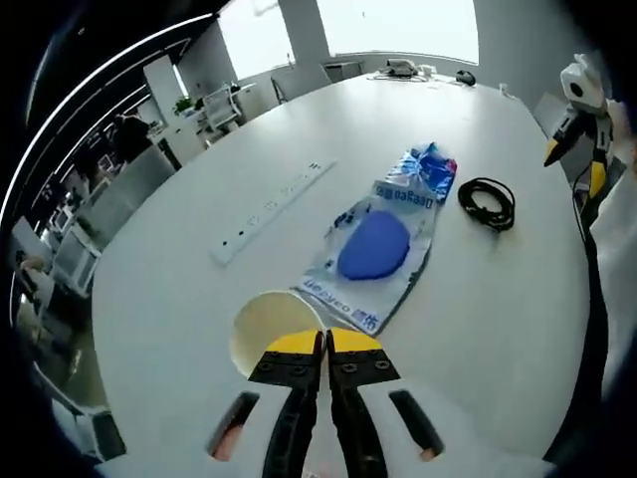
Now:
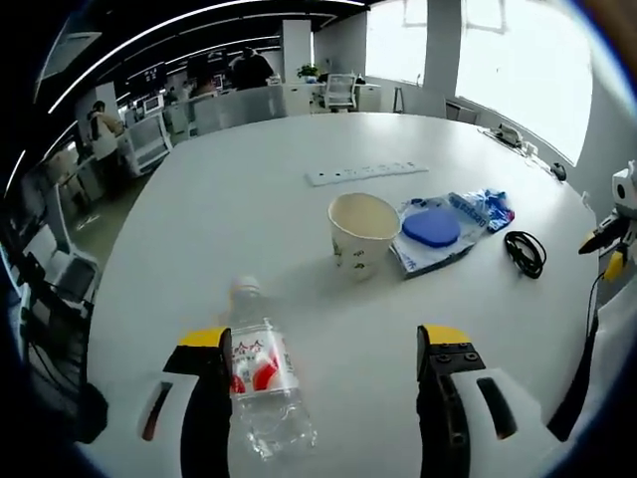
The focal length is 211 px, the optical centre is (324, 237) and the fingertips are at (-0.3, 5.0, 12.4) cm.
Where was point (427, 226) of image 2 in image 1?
[368, 251]
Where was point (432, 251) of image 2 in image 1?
[388, 283]
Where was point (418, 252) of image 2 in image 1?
[372, 296]
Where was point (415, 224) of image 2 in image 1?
[354, 257]
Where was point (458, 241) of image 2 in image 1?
[411, 247]
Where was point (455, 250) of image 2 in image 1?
[414, 266]
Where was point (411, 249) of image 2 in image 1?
[363, 297]
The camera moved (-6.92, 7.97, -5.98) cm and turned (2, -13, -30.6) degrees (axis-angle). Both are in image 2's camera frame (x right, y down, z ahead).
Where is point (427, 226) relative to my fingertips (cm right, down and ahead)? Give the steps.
Match in image 1: (368, 251)
Lens distortion: small
Corrected for the turn = (368, 251) rotated by (-2, 13, 30.6) degrees = (403, 295)
Shift in y = 295 - 226 = 69 px
Pixels from centre = 295 - 237 = 58 px
Depth = (focal length * move down - pixels from centre * move ahead) / shift = (211 * 7.97 - 58 * (-5.98)) / 69 = (1681.67 - (-346.84)) / 69 = 2028.51 / 69 = 29.4 cm
Right of the camera ≈ 15.7 cm
Down from the camera ≈ -1.6 cm
From the fingertips = (right, down, depth) - fingertips = (15.7, -1.6, 29.4) - (-0.3, 5.0, 12.4) = (16.0, -6.6, 17.0) cm
Between the fingers? no
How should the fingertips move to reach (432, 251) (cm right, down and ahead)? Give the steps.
Match in image 1: (388, 283)
Lens distortion: small
Corrected for the turn = (388, 283) rotated by (-2, 13, 30.6) degrees = (405, 337)
Shift in y = 337 - 251 = 86 px
Pixels from centre = 337 - 237 = 100 px
Depth = (focal length * move down - pixels from centre * move ahead) / shift = (211 * 7.97 - 100 * (-5.98)) / 86 = (1681.67 - (-598)) / 86 = 2279.67 / 86 = 26.5 cm
Right of the camera ≈ 15.0 cm
Down from the camera ≈ 2.0 cm
From the fingertips = (right, down, depth) - fingertips = (15.0, 2.0, 26.5) - (-0.3, 5.0, 12.4) = (15.3, -3.0, 14.1) cm
Between the fingers? no
